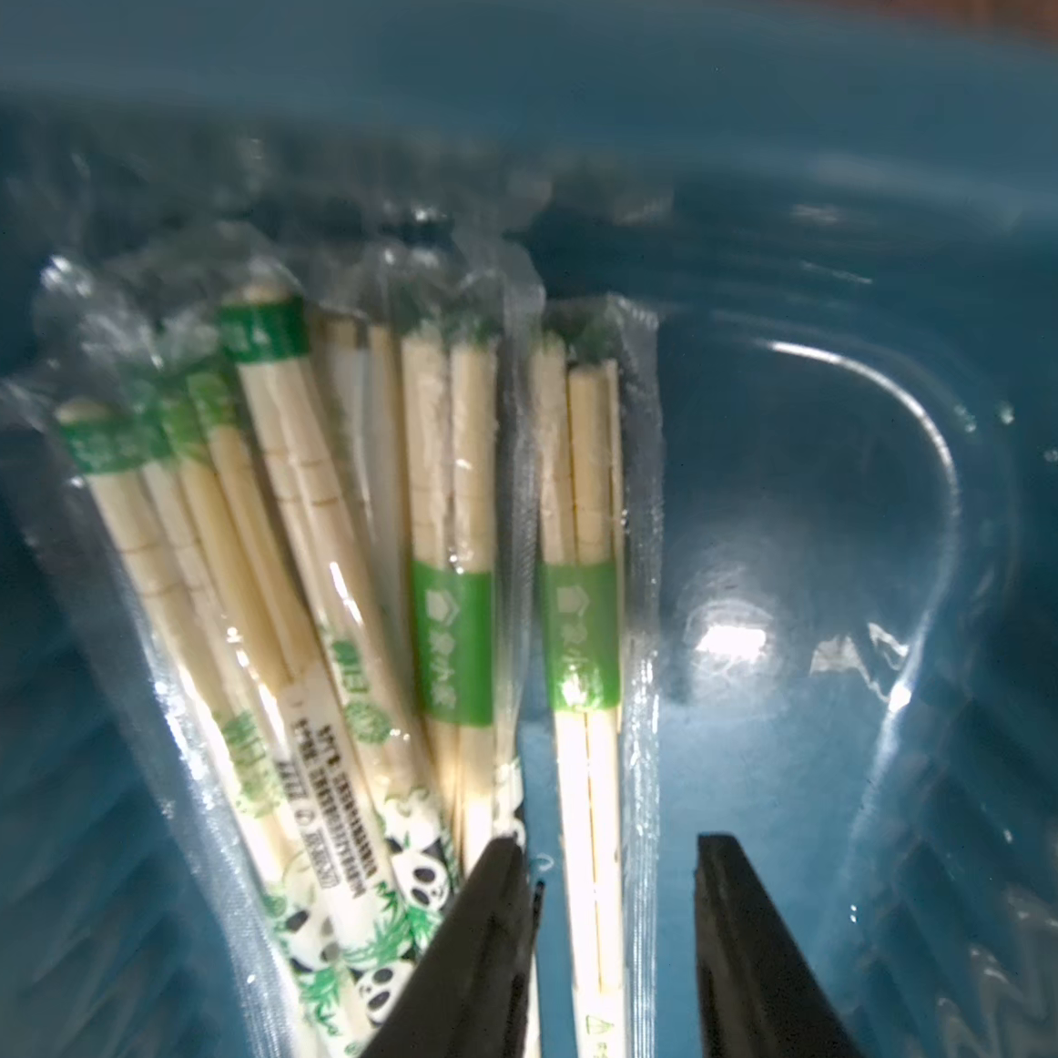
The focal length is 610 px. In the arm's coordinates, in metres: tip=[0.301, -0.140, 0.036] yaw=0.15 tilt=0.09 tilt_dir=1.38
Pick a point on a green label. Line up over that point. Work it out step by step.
Green label: at (453, 598)
Where the gripper would land: (609, 793)
Error right in the image ≈ -0.022 m
Error up in the image ≈ 0.039 m
Image right, in the arm's axes = (cos(yaw), sin(yaw)) = (cos(0.15), sin(0.15)) = (0.989, 0.149)
Image up, in the arm's axes = (-sin(yaw), cos(yaw)) = (-0.149, 0.989)
Move = error right × image right + error up × image up = -0.022 × (0.989, 0.149) + 0.039 × (-0.149, 0.989) = (-0.028, 0.035) m
Target = tip + move = (0.301, -0.140) + (-0.028, 0.035) = (0.273, -0.105) m
Length of the move = √((-0.028)² + 0.035²) = 0.045 m
Lined up before the move (within 0.02 m)? 0.045 ≥ 0.02, so no
